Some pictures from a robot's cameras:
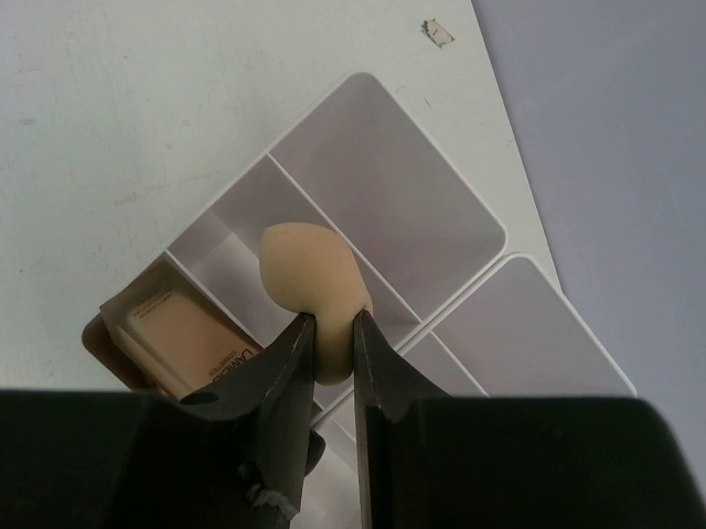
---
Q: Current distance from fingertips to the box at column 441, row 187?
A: 8 cm
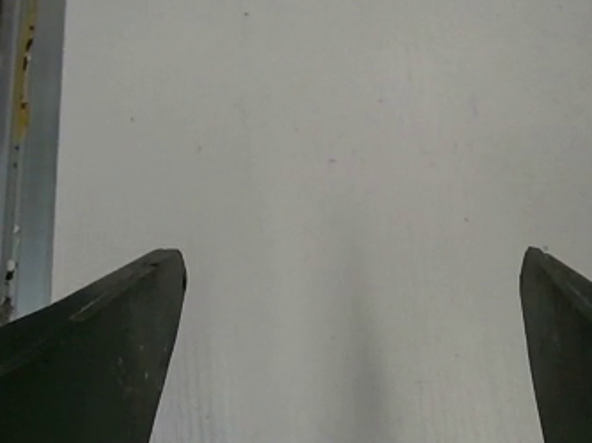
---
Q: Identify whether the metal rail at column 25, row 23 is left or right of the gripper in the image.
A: left
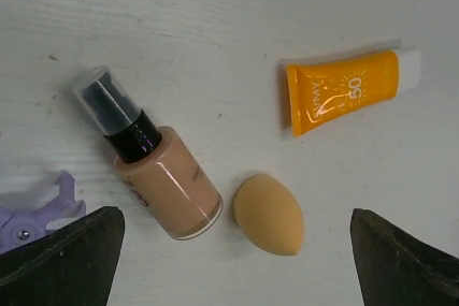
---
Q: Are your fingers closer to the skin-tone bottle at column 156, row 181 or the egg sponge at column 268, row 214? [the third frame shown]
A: the skin-tone bottle
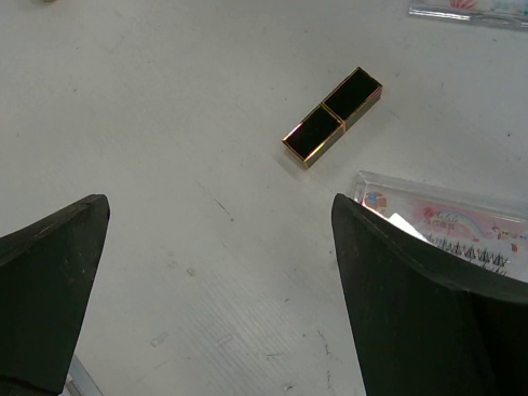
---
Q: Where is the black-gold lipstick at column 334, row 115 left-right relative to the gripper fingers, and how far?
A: right: 7 cm
